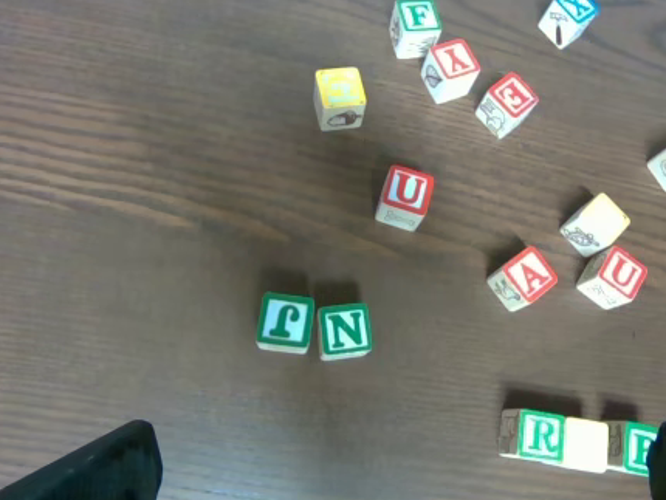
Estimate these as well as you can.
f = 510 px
Hey, how wide's the red-lettered cube at pixel x=522, y=280 (millimeters)? Digits only.
41
I'm wondering whether the skewed yellow cube at pixel x=339, y=93 is less wide than 20 mm.
Nope.
